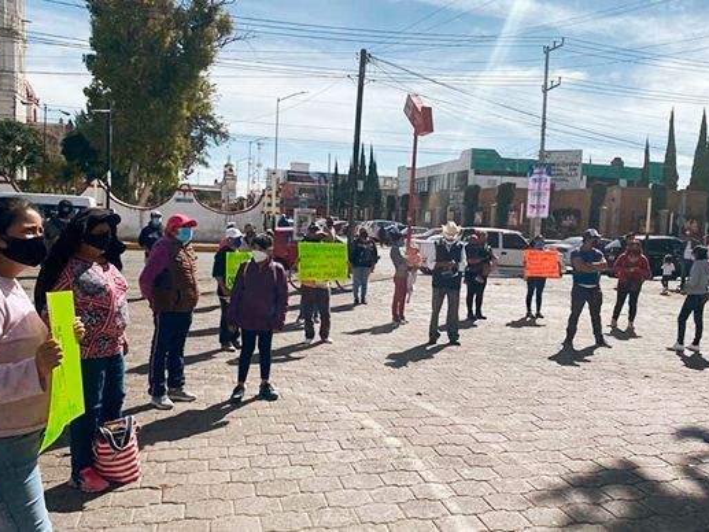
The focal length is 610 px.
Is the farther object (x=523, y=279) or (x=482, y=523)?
(x=523, y=279)

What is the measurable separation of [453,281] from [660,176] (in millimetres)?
69652

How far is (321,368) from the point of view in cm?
789

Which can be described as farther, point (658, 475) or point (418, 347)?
point (418, 347)

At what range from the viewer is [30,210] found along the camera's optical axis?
248cm

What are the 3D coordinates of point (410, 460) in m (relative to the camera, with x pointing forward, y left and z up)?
(4.92, -0.46, -1.58)

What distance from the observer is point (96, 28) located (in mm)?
31215

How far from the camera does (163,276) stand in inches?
228

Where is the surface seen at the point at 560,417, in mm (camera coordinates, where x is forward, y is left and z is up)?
(6174, -2113, -1556)

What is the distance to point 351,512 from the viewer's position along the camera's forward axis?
401 centimetres

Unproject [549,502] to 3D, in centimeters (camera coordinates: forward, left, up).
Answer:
(423, -137, -167)

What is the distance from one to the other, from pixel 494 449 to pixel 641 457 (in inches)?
49.3

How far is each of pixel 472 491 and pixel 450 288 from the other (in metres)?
5.43

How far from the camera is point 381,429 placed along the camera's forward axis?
221 inches

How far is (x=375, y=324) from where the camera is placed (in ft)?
37.4

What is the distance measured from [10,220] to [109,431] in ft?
7.70

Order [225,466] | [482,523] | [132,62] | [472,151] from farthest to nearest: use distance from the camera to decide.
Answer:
[472,151], [132,62], [225,466], [482,523]

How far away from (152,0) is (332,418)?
32.0 m

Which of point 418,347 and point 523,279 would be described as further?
point 523,279

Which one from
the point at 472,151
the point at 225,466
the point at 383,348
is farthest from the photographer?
the point at 472,151

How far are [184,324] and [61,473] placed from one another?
187 centimetres

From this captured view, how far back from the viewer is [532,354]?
9273 mm

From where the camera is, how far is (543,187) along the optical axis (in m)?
32.0
